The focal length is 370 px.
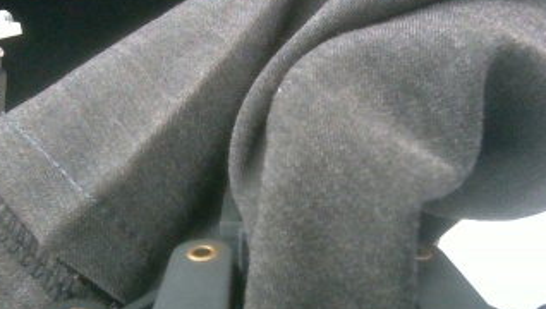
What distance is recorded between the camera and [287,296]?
0.204ft

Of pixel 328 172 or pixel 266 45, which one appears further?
pixel 266 45

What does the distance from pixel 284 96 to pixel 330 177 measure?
0.017 meters

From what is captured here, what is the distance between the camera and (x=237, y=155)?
8.3cm

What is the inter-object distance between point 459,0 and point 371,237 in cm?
4.8

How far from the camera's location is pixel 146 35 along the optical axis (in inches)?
3.85

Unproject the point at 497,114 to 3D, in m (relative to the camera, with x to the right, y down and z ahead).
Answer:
(0.041, -0.007, 0.071)

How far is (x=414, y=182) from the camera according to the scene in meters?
0.065

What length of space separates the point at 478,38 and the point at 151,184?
0.076 metres

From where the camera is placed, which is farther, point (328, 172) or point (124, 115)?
point (124, 115)

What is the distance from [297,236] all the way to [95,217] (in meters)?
0.053

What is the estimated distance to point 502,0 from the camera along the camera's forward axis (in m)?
0.073

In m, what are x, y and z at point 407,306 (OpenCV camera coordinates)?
(0.022, 0.025, 0.062)

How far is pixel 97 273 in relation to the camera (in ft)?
0.288

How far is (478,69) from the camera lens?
2.58 inches

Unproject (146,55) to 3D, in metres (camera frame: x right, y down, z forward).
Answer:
(-0.033, -0.026, 0.096)

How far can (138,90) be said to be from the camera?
0.309 ft

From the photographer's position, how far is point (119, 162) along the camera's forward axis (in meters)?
0.090

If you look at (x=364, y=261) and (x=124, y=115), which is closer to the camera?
(x=364, y=261)

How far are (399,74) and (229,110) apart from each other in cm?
4.3

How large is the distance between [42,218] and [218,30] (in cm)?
6.4
